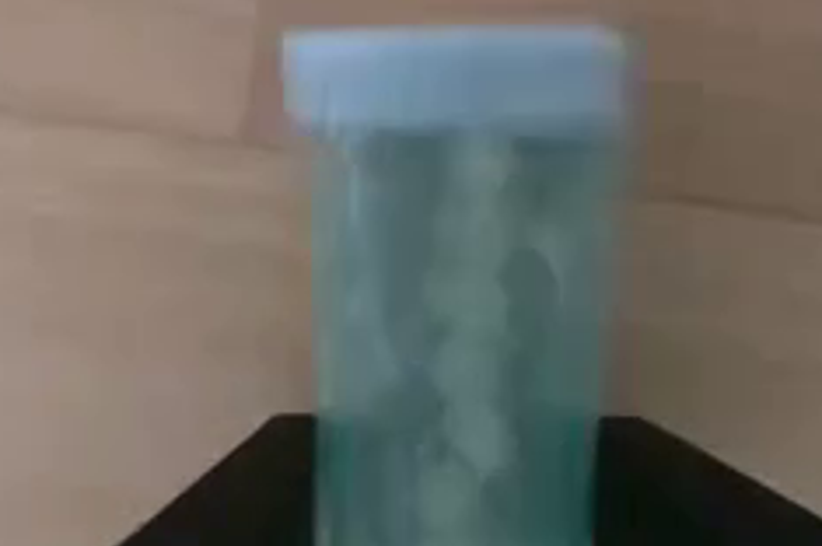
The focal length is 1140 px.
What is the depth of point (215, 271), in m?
0.111
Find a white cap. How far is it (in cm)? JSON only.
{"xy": [526, 82], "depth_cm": 9.6}
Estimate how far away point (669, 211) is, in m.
0.104
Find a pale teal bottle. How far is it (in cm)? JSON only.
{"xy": [463, 117], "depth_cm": 9.6}
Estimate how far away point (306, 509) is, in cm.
9.0
